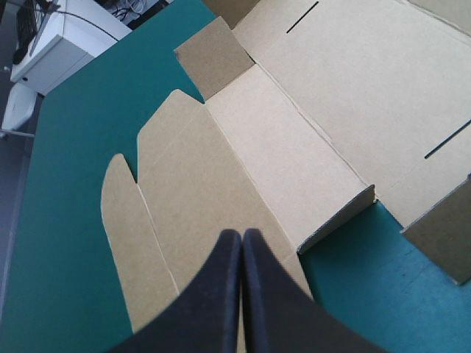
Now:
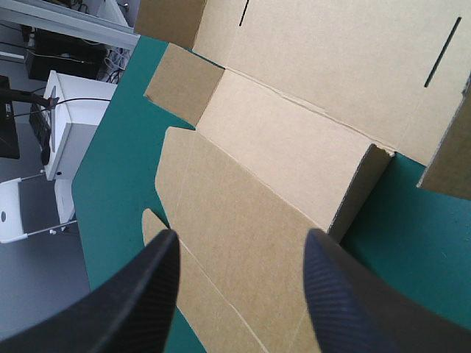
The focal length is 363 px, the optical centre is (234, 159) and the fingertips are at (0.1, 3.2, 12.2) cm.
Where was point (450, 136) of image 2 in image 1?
[443, 204]
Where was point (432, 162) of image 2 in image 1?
[421, 218]
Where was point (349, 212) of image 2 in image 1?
[321, 236]
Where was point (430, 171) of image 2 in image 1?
[415, 225]
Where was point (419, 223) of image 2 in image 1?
[371, 265]
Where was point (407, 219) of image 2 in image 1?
[362, 257]
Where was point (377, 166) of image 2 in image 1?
[360, 206]
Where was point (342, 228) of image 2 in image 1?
[310, 243]
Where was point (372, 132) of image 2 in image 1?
[365, 175]
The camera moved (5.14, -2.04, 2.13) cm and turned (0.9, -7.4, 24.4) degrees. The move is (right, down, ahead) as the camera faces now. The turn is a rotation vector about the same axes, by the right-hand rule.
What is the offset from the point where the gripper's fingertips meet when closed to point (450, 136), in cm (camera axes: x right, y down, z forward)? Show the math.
In image 1: (443, 204)
Lens distortion: small
Corrected for the turn = (443, 204) rotated by (-0.9, 7.4, -24.4) degrees = (511, 105)
Parallax in x = 511 - 450 = 61 px
Pixels from centre = 511 - 234 = 277 px
Depth = (focal length * move right - pixels from centre * move ahead) / parallax = (363 * 5.14 - 277 * 2.13) / 61 = (1865.82 - 590.01) / 61 = 1275.81 / 61 = 20.9 cm
Right of the camera ≈ 12.2 cm
Down from the camera ≈ -1.3 cm
Offset = (right, down, depth) - fingertips = (12.2, -1.3, 20.9) - (0.1, 3.2, 12.2) = (12.1, -4.5, 8.7) cm
Between the fingers? no
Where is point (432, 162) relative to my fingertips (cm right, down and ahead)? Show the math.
In image 1: (421, 218)
Lens distortion: small
Corrected for the turn = (421, 218) rotated by (-0.9, 7.4, -24.4) degrees = (494, 129)
Parallax in x = 494 - 432 = 62 px
Pixels from centre = 494 - 234 = 260 px
Depth = (focal length * move right - pixels from centre * move ahead) / parallax = (363 * 5.14 - 260 * 2.13) / 62 = (1865.82 - 553.8) / 62 = 1312.02 / 62 = 21.2 cm
Right of the camera = (x - centre x) * depth / focal length = (432 - 234) * 21.2 / 363 = 11.6 cm
Down from the camera = (y - centre y) * depth / focal length = (162 - 159) * 21.2 / 363 = 0.2 cm
Offset = (right, down, depth) - fingertips = (11.6, 0.2, 21.2) - (0.1, 3.2, 12.2) = (11.5, -3.0, 9.0) cm
Between the fingers? no
